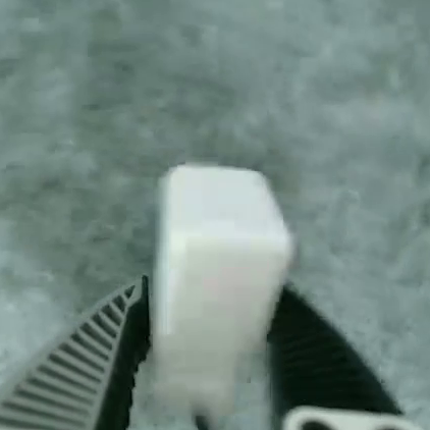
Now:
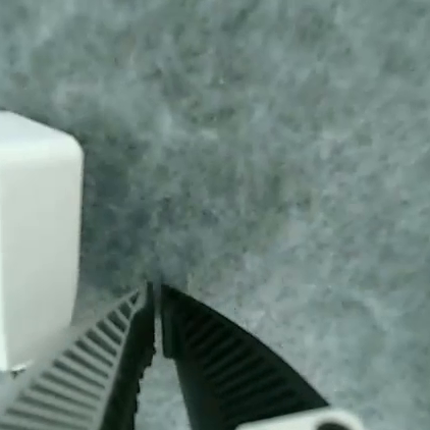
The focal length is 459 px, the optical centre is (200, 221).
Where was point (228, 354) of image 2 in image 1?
on the gripper
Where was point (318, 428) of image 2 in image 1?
on the gripper
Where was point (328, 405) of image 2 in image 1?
on the gripper
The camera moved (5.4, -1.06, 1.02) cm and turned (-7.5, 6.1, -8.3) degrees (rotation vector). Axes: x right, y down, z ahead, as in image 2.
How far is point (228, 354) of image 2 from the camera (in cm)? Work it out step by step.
Match in image 1: it moves with the camera, so can't triangulate
Depth ≈ 9.4 cm
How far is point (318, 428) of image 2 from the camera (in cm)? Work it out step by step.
Match in image 1: it moves with the camera, so can't triangulate
Depth ≈ 7.2 cm
